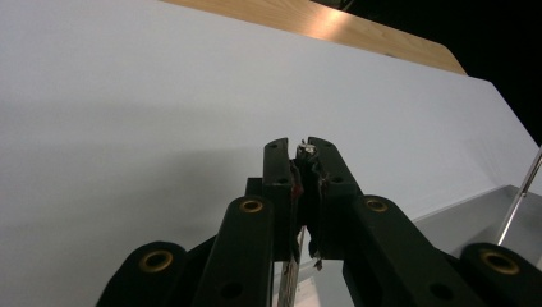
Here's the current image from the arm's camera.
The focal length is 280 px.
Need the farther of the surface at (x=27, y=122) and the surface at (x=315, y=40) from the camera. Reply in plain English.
My answer is the surface at (x=315, y=40).

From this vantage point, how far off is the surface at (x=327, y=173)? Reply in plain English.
Looks like 0.083m.

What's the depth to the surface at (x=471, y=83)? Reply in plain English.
I'd estimate 0.416m.

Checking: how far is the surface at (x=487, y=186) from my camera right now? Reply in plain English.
I'd estimate 0.274m.

